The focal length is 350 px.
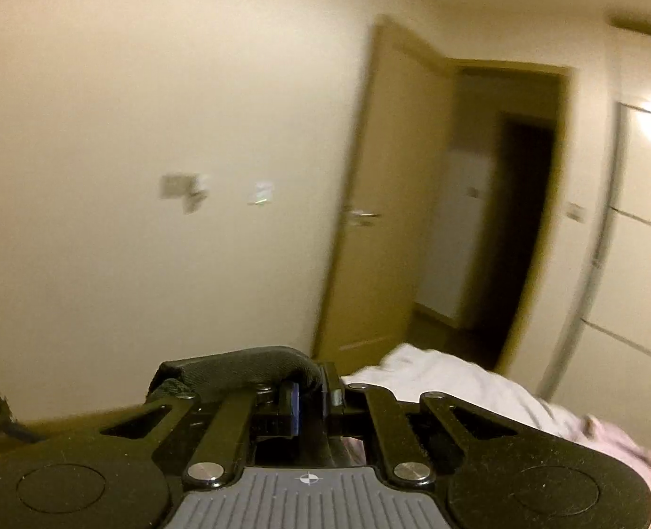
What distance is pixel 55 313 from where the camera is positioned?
0.997 metres

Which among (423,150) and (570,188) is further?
(423,150)

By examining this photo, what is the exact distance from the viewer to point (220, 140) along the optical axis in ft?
4.260

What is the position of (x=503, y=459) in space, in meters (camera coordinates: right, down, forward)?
(0.037, 0.038, 0.056)

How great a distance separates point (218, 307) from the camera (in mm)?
1469

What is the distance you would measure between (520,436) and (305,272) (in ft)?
5.584

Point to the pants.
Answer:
(239, 367)

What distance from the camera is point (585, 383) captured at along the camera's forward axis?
156.8 cm

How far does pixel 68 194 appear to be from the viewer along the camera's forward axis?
95.8cm

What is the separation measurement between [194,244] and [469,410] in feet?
4.513

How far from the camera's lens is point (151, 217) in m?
1.192

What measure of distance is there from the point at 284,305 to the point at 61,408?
1162mm

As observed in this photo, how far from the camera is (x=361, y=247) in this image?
192.8 cm

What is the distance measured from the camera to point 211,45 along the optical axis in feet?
3.790

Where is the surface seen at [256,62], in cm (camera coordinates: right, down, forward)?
(-27.3, -86.5, 129.9)

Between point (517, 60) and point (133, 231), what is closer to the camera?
point (133, 231)

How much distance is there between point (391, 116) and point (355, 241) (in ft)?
2.463

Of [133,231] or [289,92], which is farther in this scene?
[289,92]
